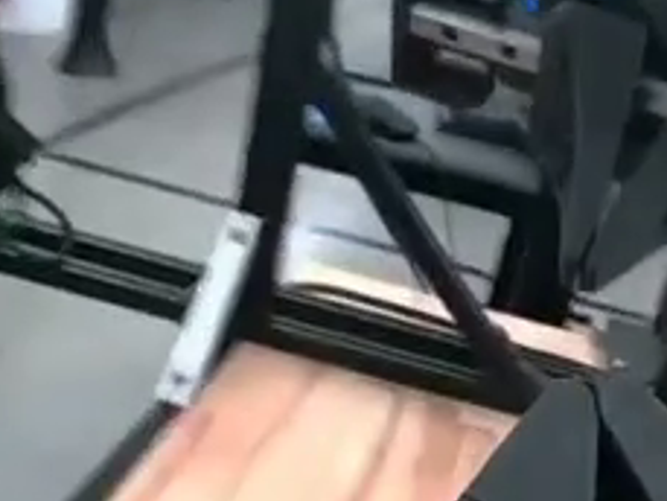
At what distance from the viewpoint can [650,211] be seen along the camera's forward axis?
0.249m

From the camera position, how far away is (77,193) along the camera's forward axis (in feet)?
11.146

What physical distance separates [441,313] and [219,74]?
4459 mm

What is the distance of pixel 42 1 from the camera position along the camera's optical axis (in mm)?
5006

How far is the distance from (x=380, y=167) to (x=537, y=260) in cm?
50.6

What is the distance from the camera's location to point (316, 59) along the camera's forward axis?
70.9cm

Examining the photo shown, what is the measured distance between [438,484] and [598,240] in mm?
441

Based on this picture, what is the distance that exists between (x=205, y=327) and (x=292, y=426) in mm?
100

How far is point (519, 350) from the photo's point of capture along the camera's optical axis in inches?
32.95

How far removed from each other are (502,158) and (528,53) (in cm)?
93.9

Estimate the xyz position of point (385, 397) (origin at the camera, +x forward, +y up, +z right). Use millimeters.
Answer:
(754, -117, 45)

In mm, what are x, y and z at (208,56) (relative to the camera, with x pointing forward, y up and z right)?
(5363, 1058, -649)

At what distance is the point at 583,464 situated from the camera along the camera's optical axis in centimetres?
7.8

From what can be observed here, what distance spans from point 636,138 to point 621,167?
14 mm

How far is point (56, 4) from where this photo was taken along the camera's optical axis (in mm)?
5011

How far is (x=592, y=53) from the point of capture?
0.276 m

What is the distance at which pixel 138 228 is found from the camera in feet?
10.568

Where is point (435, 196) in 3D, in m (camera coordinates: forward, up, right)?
(1.205, 0.069, 0.135)
